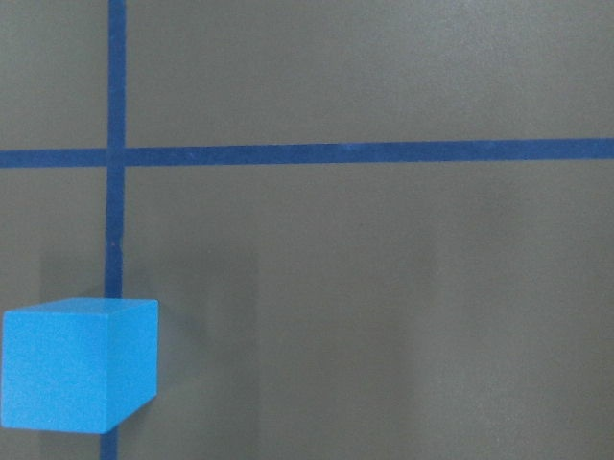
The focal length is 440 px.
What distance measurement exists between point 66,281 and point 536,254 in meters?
0.246

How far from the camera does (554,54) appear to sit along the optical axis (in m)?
0.217

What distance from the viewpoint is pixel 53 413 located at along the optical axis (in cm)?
18.9

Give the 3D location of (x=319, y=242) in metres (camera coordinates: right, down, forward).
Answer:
(0.007, 0.008, 0.228)

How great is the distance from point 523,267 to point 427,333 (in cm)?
5.7

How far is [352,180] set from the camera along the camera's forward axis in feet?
0.743

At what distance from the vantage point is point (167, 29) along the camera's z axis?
24.0cm

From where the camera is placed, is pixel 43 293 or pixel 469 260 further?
pixel 43 293

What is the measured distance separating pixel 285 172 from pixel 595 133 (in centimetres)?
15.3

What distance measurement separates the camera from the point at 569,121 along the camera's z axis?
0.706ft

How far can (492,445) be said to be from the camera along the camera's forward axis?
0.709 feet

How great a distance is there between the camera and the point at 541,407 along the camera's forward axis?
214mm

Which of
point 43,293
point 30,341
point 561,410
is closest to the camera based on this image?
point 30,341

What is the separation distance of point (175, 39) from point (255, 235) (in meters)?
0.115

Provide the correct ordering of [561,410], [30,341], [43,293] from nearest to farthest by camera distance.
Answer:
[30,341] < [561,410] < [43,293]

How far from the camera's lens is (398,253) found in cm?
22.3

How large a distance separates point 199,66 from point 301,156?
7.5 centimetres

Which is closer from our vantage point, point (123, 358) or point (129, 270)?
point (123, 358)

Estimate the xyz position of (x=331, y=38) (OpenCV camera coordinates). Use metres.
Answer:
(0.013, -0.098, 0.229)

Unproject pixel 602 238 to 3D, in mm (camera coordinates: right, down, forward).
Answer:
(142, 5, 213)

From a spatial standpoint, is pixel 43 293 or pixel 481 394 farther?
pixel 43 293

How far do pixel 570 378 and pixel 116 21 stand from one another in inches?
11.78

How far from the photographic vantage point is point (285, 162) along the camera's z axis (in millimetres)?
231
